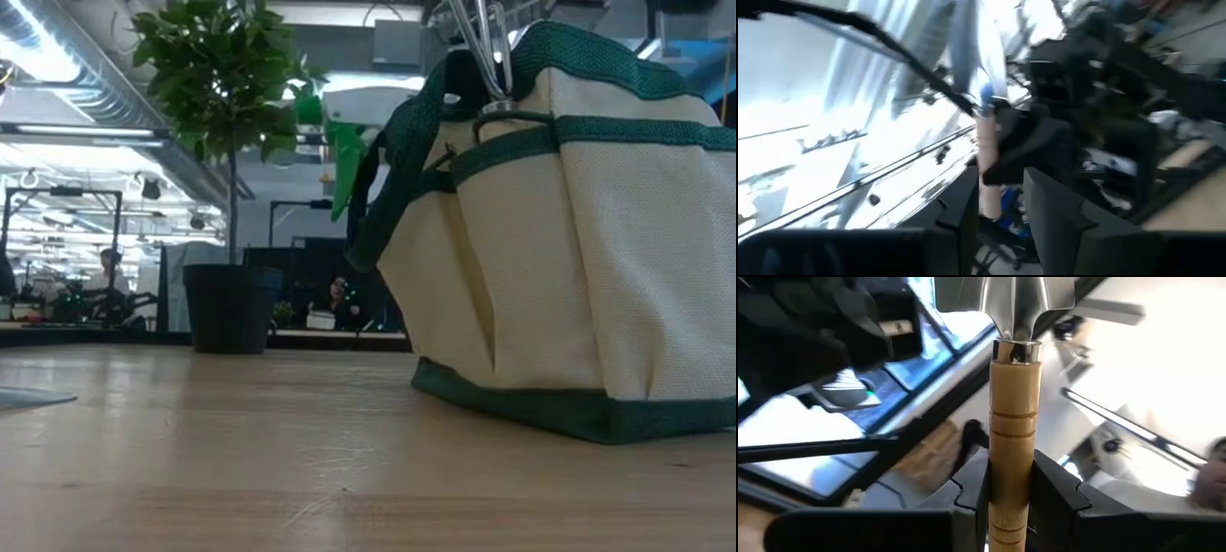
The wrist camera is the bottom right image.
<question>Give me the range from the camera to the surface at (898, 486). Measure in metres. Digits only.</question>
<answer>3.137</answer>
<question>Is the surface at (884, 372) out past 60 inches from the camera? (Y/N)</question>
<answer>Y.</answer>
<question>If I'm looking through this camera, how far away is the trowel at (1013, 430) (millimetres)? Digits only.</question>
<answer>86</answer>
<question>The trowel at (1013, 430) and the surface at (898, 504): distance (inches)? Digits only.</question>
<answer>119.2</answer>
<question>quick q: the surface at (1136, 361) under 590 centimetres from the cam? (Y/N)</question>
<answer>Y.</answer>
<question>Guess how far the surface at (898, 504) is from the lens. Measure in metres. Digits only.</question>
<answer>2.775</answer>
